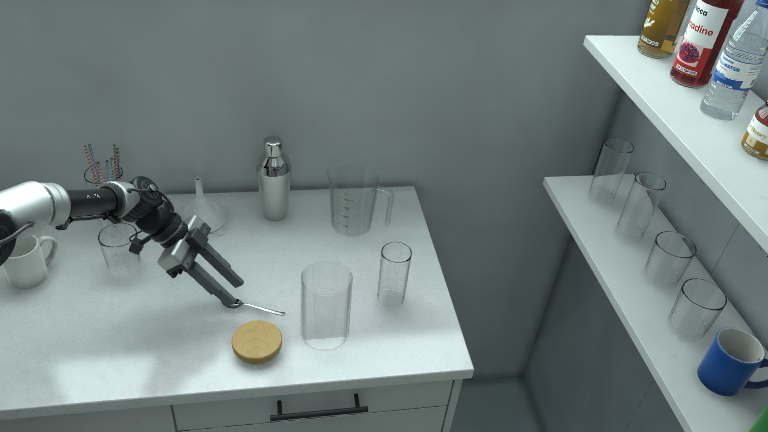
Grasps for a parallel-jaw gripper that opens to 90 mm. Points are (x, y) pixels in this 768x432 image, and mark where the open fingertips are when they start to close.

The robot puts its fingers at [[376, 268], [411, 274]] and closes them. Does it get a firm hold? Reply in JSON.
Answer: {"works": true}

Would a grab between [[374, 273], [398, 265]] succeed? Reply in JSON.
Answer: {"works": true}

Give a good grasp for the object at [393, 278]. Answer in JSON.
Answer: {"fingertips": [[377, 270], [413, 270]]}

